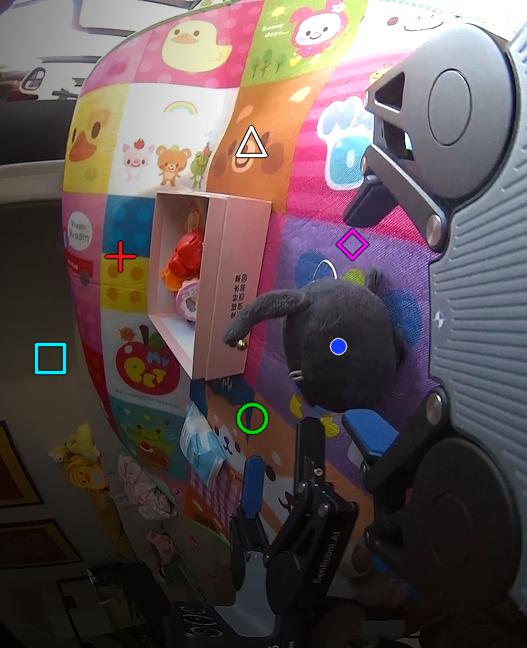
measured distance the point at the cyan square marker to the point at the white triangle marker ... 1.372 m.
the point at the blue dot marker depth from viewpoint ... 0.164 m.
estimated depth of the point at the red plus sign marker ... 0.453 m.
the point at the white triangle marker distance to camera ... 0.310 m.
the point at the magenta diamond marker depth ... 0.219 m.
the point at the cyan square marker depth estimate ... 1.133 m.
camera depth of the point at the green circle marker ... 0.360 m.
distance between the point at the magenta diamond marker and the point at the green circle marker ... 0.243 m.
